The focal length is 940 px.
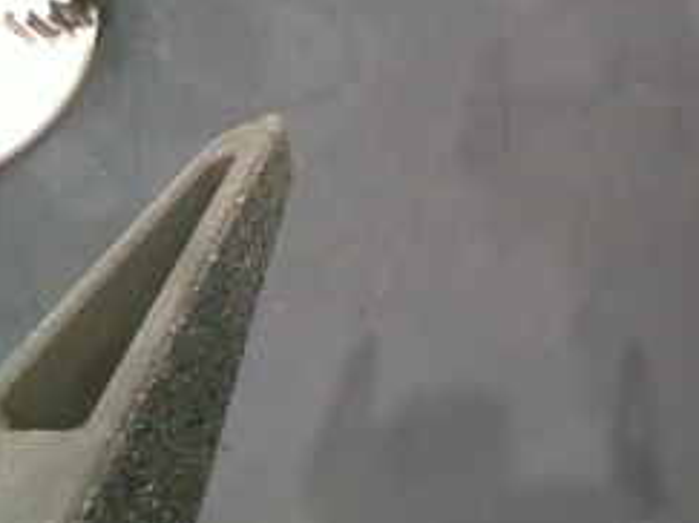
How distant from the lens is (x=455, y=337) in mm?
361

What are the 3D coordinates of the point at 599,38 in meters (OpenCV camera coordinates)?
(0.102, -0.091, 0.367)

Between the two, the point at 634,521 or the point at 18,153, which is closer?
the point at 634,521

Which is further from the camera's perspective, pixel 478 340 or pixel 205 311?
pixel 478 340

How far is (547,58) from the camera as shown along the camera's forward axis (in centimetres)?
36.8

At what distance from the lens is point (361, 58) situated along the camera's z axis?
376 millimetres

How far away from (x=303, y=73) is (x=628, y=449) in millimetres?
194

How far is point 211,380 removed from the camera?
0.107m

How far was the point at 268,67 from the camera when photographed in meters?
0.379

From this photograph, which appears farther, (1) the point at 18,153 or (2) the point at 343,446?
(1) the point at 18,153

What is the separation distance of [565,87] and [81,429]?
0.313 metres

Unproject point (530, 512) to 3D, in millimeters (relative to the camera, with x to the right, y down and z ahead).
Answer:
(68, 94, 351)

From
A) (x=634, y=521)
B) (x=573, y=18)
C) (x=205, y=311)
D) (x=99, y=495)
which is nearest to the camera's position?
(x=99, y=495)

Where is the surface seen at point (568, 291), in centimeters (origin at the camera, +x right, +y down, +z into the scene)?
(8.5, 1.2, 35.8)

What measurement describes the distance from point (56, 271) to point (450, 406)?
15.4 cm

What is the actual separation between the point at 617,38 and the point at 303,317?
167mm

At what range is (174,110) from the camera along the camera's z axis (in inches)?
15.01

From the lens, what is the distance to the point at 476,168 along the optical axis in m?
0.367

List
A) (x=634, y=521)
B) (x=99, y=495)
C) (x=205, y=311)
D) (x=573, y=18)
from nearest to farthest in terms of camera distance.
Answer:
1. (x=99, y=495)
2. (x=205, y=311)
3. (x=634, y=521)
4. (x=573, y=18)

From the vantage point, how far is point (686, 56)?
14.28 inches

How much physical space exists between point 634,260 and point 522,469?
9.1cm

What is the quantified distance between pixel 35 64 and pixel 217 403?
0.304 m

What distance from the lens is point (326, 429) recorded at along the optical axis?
362 mm
